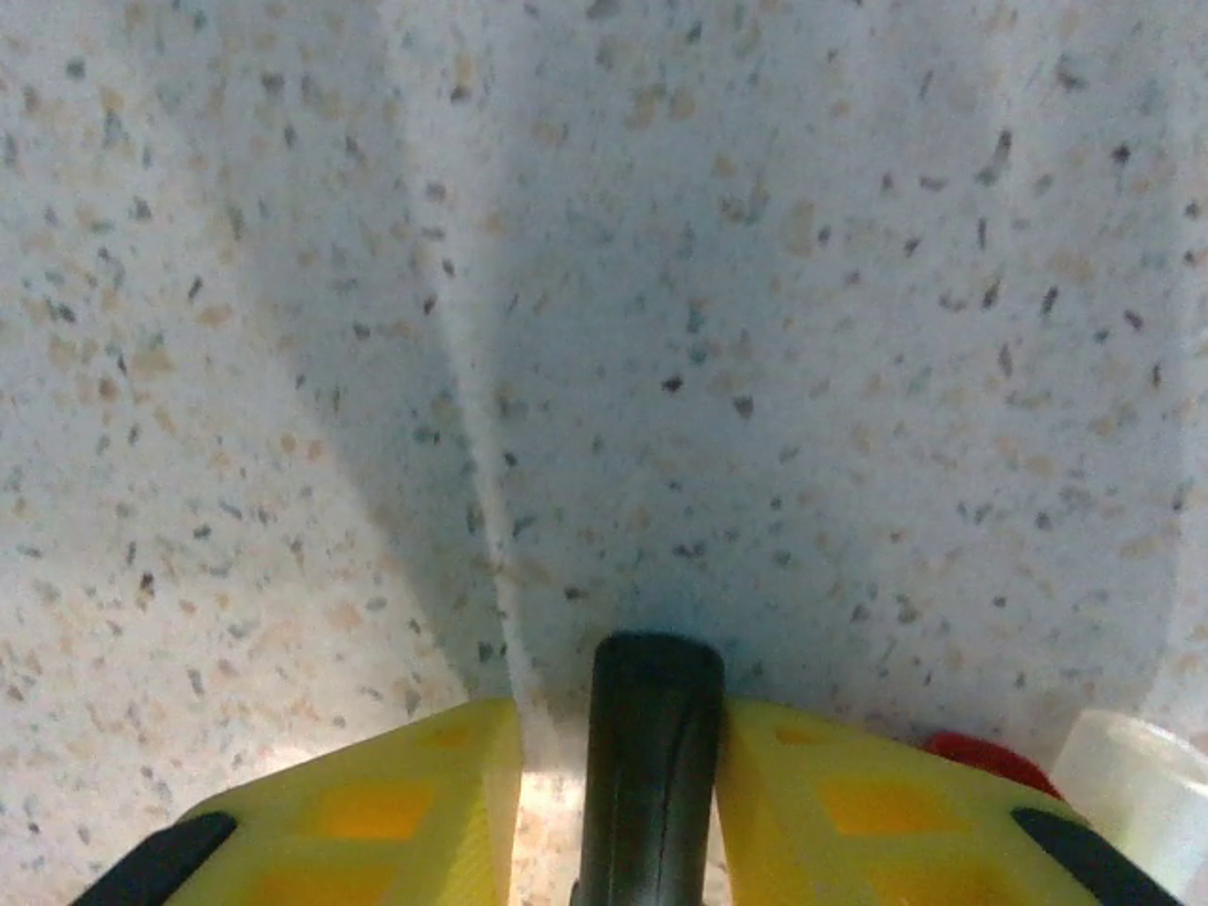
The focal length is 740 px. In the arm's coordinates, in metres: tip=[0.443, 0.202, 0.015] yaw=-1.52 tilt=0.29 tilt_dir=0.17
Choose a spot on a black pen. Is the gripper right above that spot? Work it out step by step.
Black pen: at (655, 757)
Where the gripper would land: (617, 735)
Error right in the picture ≈ 0.004 m
Error up in the picture ≈ 0.003 m
Picture right, in the arm's axes = (cos(yaw), sin(yaw)) = (cos(-1.52), sin(-1.52)) = (0.051, -0.999)
Picture up, in the arm's axes = (-sin(yaw), cos(yaw)) = (0.999, 0.051)
Move = error right * picture right + error up * picture up = 0.004 * (0.051, -0.999) + 0.003 * (0.999, 0.051) = (0.003, -0.004) m
Target = tip + move = (0.443, 0.202) + (0.003, -0.004) = (0.446, 0.198) m
Length of the move = sqrt(0.003^2 + (-0.004)^2) = 0.005 m
Lined up (within 0.02 m)? 0.005 < 0.02, so yes
